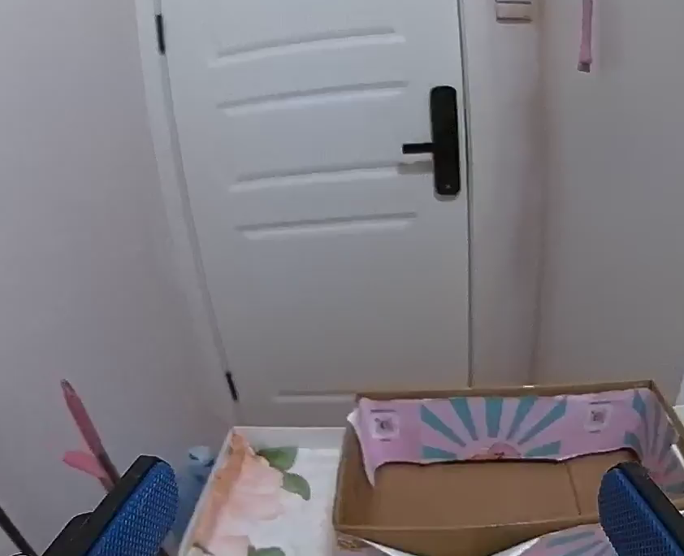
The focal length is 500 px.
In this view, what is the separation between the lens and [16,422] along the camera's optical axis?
71.0cm

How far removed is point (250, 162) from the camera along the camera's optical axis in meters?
1.260

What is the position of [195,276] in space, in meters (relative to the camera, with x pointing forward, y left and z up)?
(1.401, 0.423, 0.008)

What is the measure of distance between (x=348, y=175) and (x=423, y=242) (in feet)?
0.854

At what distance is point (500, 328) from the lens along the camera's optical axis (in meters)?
1.365

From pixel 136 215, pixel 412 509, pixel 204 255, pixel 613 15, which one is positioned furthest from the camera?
pixel 204 255

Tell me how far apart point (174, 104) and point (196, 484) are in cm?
92.7

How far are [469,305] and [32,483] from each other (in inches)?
45.10

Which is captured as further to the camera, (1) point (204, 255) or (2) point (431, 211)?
(1) point (204, 255)

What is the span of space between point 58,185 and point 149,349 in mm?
497

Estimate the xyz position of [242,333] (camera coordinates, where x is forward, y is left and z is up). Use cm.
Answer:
(147.2, 29.9, -16.2)

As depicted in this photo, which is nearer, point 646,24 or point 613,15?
point 646,24

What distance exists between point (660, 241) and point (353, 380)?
1.080 m

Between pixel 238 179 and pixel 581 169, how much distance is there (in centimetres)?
83.8

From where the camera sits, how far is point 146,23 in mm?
1113

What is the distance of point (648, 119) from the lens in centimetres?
54.3

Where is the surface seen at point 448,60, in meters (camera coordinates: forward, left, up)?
(1.091, -0.242, 0.520)

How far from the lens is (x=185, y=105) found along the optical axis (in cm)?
121.1

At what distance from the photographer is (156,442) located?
1179 millimetres

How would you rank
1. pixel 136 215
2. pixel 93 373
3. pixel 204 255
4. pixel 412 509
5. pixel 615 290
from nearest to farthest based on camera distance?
pixel 412 509 → pixel 615 290 → pixel 93 373 → pixel 136 215 → pixel 204 255

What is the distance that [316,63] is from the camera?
1.140 meters

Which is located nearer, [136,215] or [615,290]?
[615,290]

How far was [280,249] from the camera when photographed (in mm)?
1349
